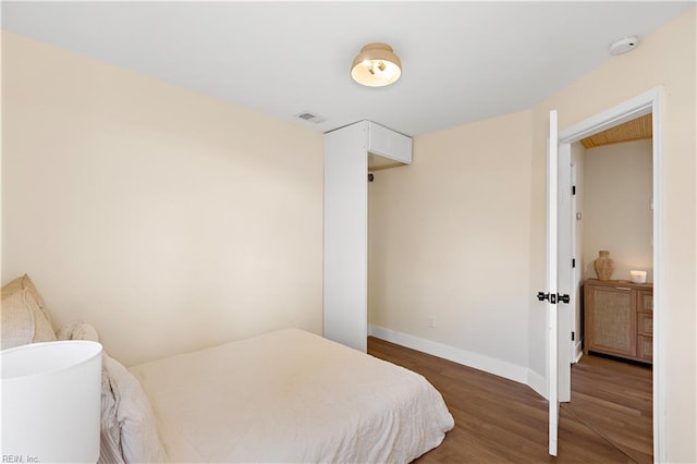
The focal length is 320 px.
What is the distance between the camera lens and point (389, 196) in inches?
157

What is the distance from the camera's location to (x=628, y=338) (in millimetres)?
3318

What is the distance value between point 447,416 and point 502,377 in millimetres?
1236

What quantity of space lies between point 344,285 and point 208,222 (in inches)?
56.7

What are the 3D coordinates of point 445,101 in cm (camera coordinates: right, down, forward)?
(83, -111, 273)

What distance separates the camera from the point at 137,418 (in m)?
1.17

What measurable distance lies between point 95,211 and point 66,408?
176 centimetres

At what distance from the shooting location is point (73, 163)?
6.60 ft

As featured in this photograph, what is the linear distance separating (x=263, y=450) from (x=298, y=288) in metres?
1.96

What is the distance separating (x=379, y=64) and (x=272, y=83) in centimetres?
91

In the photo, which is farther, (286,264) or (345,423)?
(286,264)

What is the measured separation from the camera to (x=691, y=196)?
155 centimetres

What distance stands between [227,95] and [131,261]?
1482mm

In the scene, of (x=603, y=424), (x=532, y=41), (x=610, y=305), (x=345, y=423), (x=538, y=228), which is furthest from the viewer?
(x=610, y=305)

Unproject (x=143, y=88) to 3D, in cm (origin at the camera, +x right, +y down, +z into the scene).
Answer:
(-147, -103, 229)

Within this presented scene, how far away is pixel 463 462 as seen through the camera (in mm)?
1857

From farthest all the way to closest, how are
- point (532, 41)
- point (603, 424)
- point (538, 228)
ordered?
point (538, 228) > point (603, 424) > point (532, 41)

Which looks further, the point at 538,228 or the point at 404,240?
the point at 404,240

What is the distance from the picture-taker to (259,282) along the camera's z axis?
9.71 ft

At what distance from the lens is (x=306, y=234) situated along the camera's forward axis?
3342mm

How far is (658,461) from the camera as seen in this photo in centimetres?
165

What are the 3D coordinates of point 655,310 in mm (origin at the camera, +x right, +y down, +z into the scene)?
(1623, 418, 1695)
